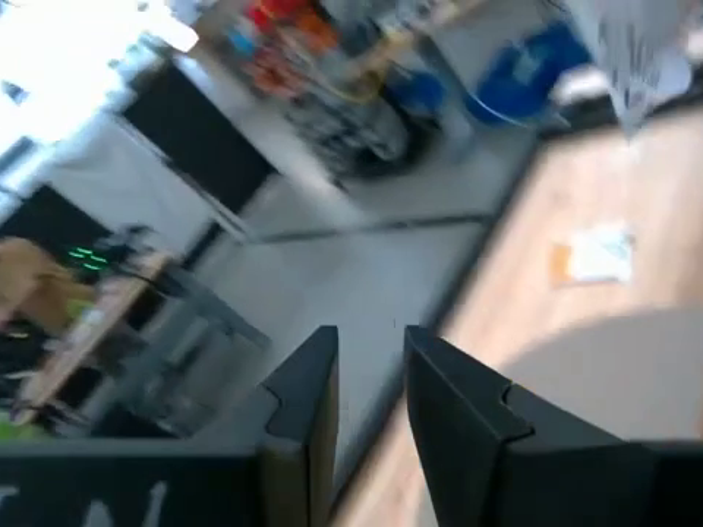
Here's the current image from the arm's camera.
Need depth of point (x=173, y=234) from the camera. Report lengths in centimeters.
approximately 456.8cm

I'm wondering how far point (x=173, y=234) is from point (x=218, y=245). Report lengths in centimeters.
approximately 48.0cm

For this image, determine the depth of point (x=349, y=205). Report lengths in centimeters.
approximately 353.3cm

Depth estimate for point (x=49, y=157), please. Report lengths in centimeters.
approximately 399.9cm

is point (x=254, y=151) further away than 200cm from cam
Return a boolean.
true

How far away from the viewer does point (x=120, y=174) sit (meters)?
approximately 4.328m

